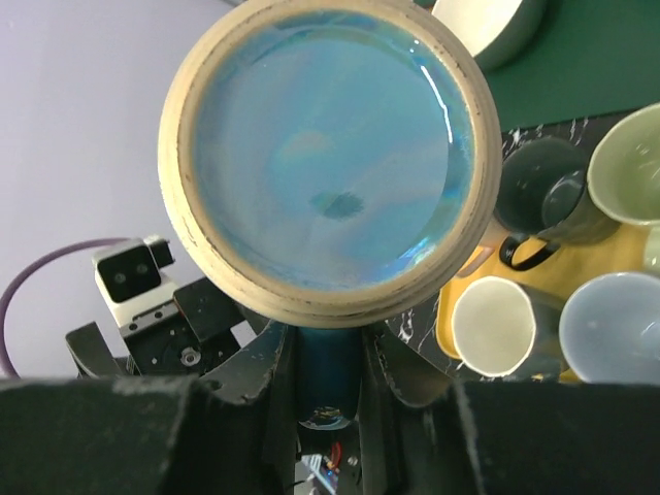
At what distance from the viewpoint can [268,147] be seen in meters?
0.087

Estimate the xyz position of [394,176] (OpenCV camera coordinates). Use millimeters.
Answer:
(13, -17, 90)

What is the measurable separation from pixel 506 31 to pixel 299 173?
18.30 inches

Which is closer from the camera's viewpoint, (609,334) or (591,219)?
(609,334)

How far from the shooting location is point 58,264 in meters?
0.705

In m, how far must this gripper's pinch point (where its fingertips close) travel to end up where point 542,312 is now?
0.236

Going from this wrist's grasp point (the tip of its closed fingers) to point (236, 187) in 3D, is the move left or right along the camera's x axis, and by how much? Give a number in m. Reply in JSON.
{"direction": "left", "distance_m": 0.019}

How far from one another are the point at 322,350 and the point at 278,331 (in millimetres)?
13

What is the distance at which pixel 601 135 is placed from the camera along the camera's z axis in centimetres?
40.2

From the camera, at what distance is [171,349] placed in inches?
12.40

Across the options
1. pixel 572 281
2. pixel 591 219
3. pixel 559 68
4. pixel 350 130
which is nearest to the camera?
pixel 350 130

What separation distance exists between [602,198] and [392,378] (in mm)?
313

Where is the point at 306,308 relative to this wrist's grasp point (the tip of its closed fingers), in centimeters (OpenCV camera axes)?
(-0.4, -0.7, -6.0)

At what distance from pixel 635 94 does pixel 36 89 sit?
33.19 inches

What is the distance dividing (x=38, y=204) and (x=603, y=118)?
0.829 metres

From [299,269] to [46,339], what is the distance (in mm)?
812

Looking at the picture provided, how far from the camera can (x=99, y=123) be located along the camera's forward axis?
716mm

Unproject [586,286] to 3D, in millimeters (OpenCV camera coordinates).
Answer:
(186, 25, 296)

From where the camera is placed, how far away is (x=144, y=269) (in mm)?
334

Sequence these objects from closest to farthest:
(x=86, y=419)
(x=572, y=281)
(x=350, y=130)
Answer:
(x=86, y=419), (x=350, y=130), (x=572, y=281)

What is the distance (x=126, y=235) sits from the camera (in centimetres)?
75.6

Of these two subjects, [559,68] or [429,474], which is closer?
[429,474]

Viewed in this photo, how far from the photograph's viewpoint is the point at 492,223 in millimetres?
409

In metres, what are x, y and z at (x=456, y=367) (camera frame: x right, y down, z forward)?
(0.151, 0.143, 0.497)

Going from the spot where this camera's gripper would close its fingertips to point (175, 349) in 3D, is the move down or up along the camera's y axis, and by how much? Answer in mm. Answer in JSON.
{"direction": "down", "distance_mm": 57}

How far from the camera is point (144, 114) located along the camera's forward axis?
0.752 metres
